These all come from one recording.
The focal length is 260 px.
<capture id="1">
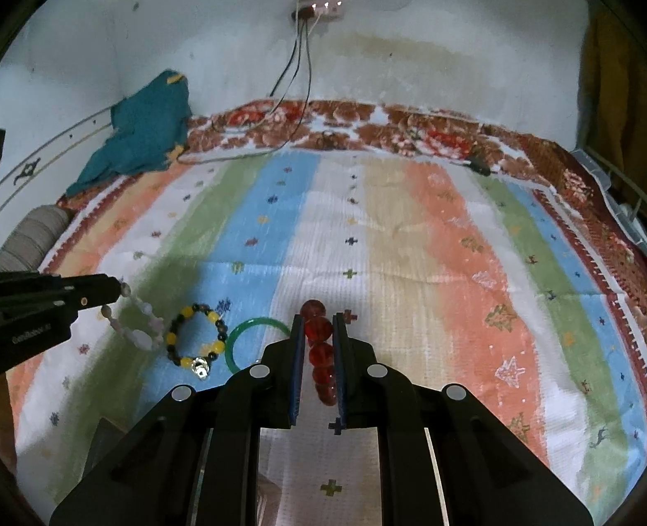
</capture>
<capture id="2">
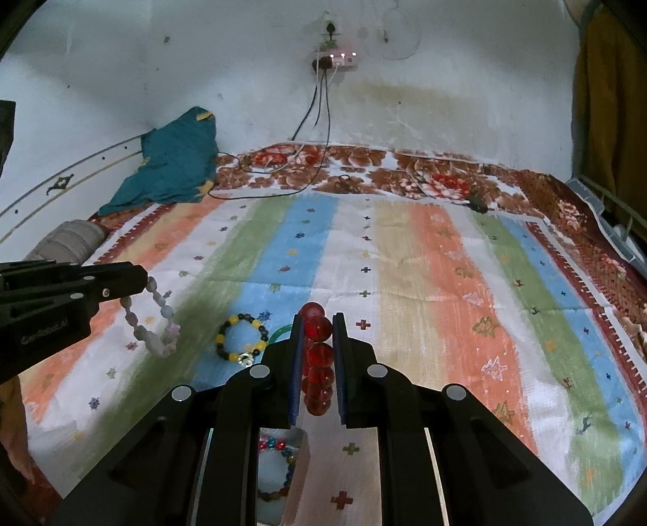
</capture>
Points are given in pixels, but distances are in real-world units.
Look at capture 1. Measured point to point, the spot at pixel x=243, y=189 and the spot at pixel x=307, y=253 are 23.4 cm apart.
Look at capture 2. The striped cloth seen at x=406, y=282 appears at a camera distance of 40.8 cm.
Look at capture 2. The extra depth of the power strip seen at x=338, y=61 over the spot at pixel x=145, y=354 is 41.7 cm.
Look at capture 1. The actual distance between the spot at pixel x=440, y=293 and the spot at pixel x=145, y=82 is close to 132.5 cm.
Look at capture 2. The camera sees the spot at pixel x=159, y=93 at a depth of 88.0 cm.
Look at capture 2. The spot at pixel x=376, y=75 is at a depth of 75.5 cm.
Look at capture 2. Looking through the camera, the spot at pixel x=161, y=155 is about 82.1 cm away.
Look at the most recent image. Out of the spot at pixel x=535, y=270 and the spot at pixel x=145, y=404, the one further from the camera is the spot at pixel x=535, y=270.
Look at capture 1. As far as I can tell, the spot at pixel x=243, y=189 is 47.1 cm from the camera.
